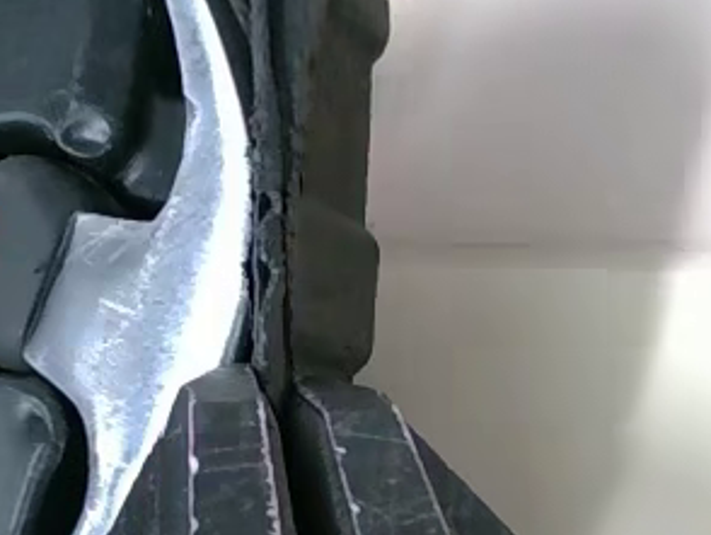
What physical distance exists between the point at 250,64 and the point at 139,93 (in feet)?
0.098

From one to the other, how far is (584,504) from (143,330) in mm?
68

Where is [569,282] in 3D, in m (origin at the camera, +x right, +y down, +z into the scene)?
(0.034, 0.003, 0.162)

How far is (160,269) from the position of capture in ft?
0.374

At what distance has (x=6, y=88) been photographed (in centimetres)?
14.8

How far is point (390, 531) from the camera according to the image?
6.8 centimetres

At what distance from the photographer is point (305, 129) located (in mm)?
112

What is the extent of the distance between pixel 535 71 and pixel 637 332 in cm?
6.5

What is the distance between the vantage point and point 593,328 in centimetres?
15.4

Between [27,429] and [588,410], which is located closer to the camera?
[27,429]

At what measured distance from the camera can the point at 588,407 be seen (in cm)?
14.6

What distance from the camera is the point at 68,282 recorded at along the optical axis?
0.406ft

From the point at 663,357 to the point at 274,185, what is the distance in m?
0.070

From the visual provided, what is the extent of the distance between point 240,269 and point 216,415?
0.094 ft

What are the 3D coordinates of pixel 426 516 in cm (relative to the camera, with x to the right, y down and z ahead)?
(0.5, 1.8, 7.0)

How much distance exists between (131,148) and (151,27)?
0.019 metres

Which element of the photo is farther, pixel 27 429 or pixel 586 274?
pixel 586 274

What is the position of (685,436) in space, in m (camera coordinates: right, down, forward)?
(0.045, 0.024, 0.138)

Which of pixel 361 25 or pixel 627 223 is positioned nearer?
pixel 361 25

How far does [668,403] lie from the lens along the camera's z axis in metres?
0.142

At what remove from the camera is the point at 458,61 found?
0.205 m
